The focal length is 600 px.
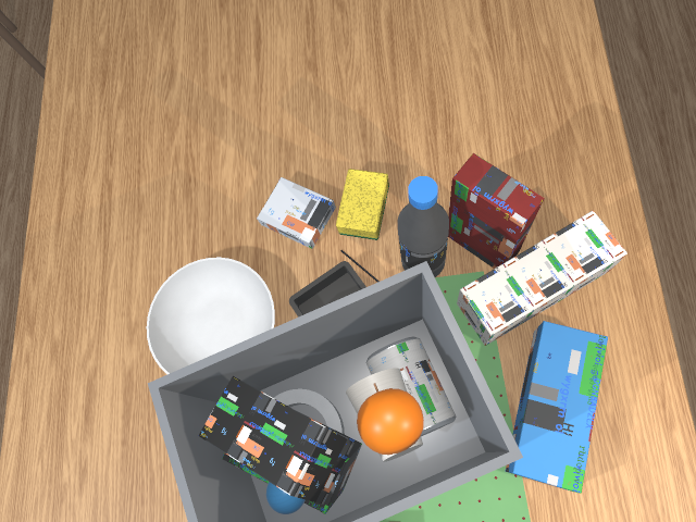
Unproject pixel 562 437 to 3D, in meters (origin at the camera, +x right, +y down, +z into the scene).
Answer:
(0.240, 0.198, 0.665)

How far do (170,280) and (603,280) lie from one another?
57.8cm

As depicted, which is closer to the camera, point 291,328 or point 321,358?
point 291,328

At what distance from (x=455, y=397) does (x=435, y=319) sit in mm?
161

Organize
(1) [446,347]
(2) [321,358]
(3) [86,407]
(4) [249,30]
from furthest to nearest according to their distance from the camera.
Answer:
(4) [249,30]
(3) [86,407]
(2) [321,358]
(1) [446,347]

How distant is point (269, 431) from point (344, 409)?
0.710 feet

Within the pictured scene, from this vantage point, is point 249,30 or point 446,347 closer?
point 446,347

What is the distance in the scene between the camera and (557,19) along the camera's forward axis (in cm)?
91.1

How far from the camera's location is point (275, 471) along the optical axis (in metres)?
0.54

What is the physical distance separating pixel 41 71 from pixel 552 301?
1.83m

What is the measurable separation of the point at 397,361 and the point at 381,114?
39.1cm

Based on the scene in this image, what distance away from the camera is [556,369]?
688 millimetres

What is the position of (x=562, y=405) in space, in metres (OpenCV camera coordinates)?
(0.244, 0.164, 0.675)

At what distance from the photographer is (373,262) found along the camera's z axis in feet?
2.71

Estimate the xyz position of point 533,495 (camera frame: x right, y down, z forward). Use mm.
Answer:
(222, 281, 713)

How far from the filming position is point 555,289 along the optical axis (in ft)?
2.33

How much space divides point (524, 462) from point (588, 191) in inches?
15.02

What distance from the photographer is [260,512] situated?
2.390 ft

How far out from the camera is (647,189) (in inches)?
66.81

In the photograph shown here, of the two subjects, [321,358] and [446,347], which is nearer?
[446,347]

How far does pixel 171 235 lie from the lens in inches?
34.56

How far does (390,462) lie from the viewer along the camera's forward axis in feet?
2.43

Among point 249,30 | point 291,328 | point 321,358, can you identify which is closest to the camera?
point 291,328
